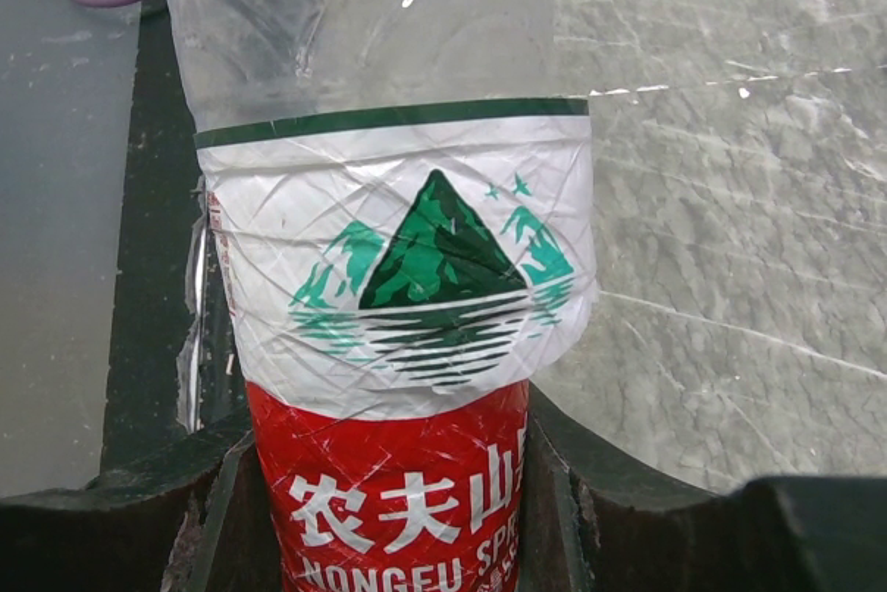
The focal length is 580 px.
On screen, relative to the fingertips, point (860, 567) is lower.
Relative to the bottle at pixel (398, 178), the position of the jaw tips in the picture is lower.
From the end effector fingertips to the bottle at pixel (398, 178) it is 8.9 centimeters.
